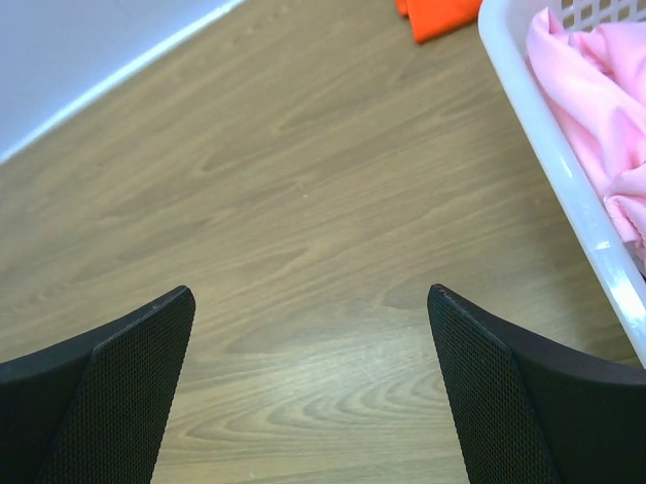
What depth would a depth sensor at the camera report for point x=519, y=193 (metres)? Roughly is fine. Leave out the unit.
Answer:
0.29
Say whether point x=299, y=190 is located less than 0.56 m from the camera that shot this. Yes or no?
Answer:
yes
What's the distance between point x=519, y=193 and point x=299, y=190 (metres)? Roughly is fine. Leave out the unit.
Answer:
0.19
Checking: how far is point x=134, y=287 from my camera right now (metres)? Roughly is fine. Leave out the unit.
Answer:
0.46
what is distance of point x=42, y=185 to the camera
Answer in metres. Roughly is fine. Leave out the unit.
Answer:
0.65
